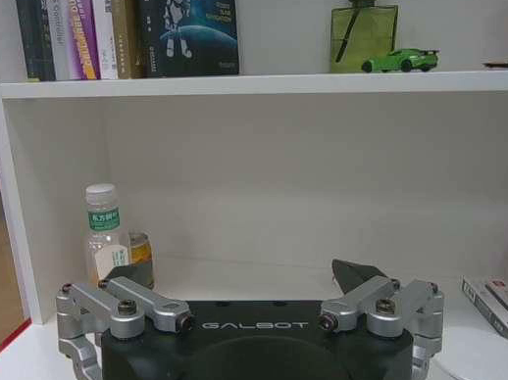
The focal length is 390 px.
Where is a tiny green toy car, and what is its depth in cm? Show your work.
Position in the image: (400, 59)
Edges: (362, 62), (438, 59)
Size in pixels = √((438 - 362)² + (62 - 59)²) = 76 px
Actual size ≈ 7.8 cm
Depth = focal length · actual size / size in pixels = 390 · 7.8 / 76 = 40.0 cm
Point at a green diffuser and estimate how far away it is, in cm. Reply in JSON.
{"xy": [361, 34], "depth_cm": 55.1}
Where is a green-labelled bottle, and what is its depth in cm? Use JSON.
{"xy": [106, 237], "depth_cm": 52.4}
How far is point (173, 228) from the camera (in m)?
0.742
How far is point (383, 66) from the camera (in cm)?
41.7
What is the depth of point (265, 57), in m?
0.618
